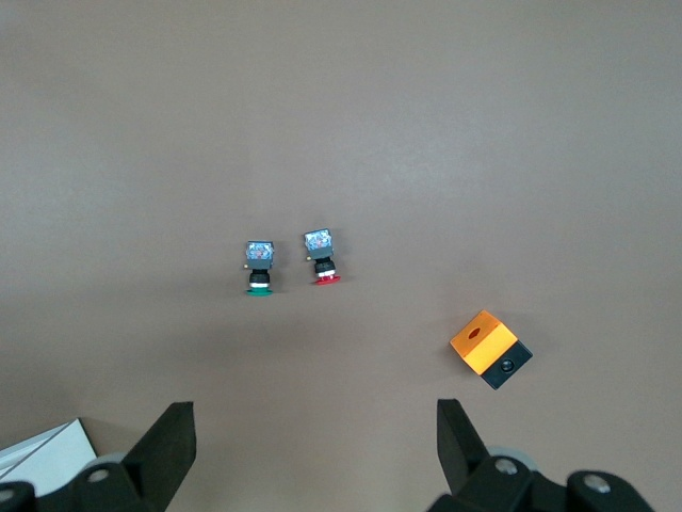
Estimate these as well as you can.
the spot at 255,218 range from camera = 604 mm
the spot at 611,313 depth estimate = 620 mm
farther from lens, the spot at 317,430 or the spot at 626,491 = the spot at 317,430
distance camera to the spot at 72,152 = 593 mm
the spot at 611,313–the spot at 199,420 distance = 655 mm
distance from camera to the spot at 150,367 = 633 mm
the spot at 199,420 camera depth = 643 mm
